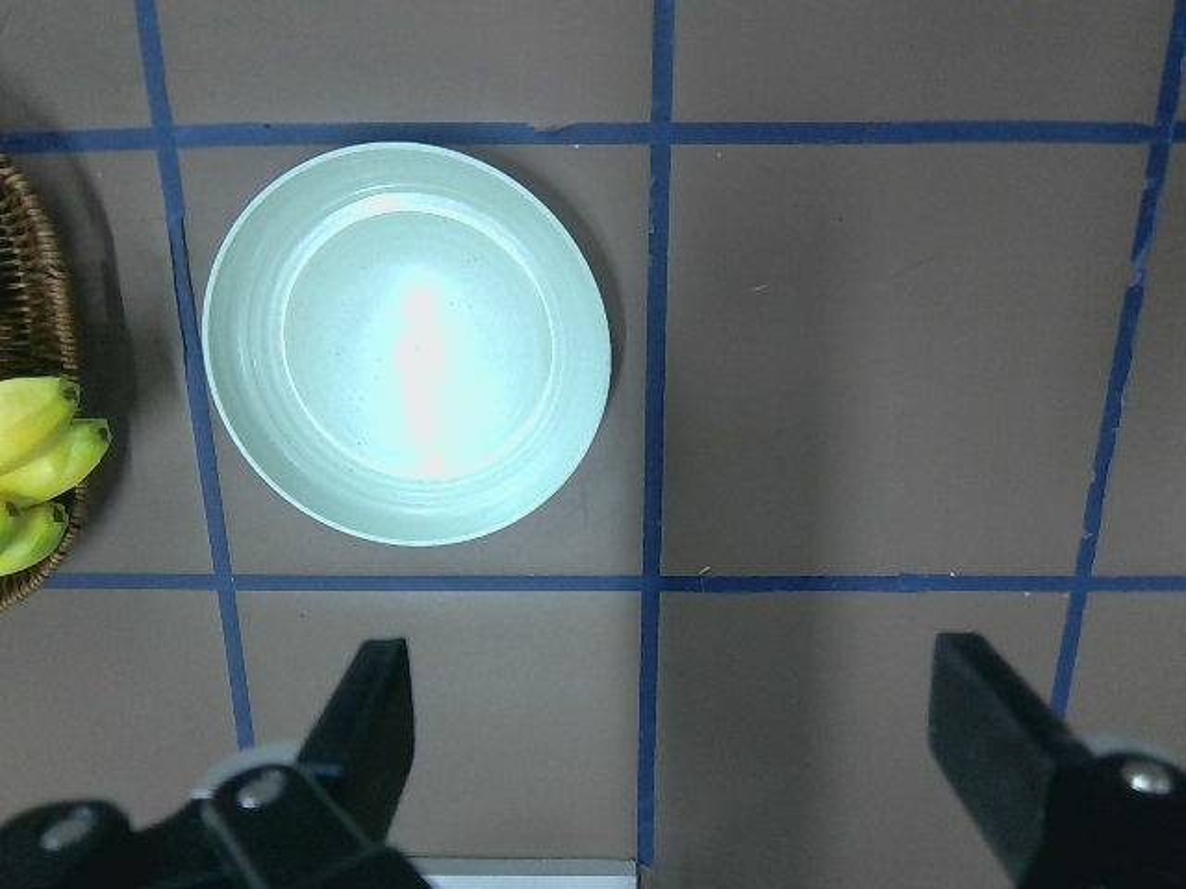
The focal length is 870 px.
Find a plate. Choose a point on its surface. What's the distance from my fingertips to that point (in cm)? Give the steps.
Where the fingertips would meet: pixel (670, 652), depth ≈ 15.9 cm
Plate: pixel (404, 332), depth ≈ 43.7 cm
Ahead = object depth - fingertip depth = 43.7 - 15.9 = 27.8 cm
Right of the fingertips ≈ -11.4 cm
Down from the fingertips ≈ -9.4 cm
Straight-line distance = √(ahead² + right² + down²) = √(27.8² + (-11.4)² + (-9.4)²) = 31.5 cm
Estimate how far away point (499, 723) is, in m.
0.515
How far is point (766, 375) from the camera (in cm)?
44.8
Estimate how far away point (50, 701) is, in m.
0.512
